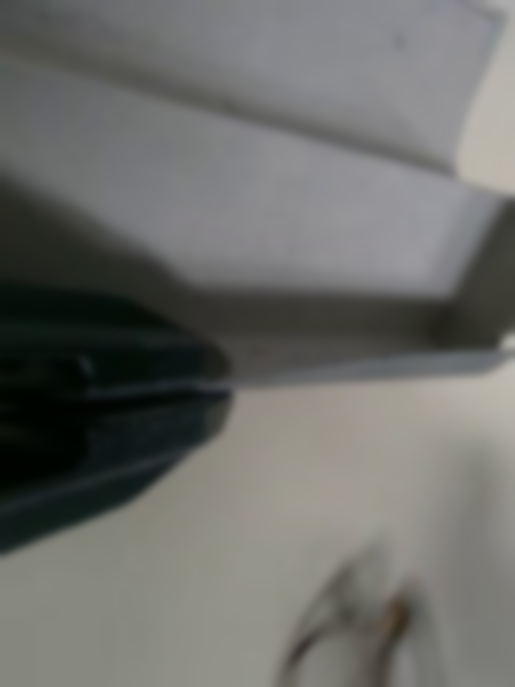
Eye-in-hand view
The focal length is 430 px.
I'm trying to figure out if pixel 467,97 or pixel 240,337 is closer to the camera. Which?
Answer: pixel 240,337
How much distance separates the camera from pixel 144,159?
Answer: around 8.1 centimetres
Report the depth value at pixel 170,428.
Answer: around 6.7 centimetres
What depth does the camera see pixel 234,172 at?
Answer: around 9.4 centimetres
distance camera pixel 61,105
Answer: around 7.2 centimetres
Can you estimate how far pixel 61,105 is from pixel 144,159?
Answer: around 1.6 centimetres
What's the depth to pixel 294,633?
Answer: around 13.4 centimetres
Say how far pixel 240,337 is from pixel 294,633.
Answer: around 9.8 centimetres
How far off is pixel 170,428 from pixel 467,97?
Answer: around 15.8 centimetres
